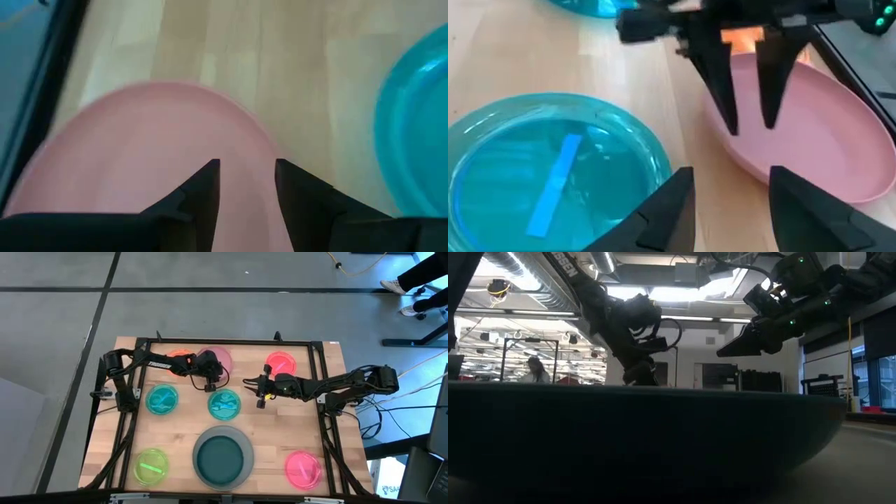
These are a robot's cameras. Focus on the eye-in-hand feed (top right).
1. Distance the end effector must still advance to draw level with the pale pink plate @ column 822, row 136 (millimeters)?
Approx. 242 millimeters
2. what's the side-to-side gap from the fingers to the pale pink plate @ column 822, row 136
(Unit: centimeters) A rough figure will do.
Right by 12 centimeters
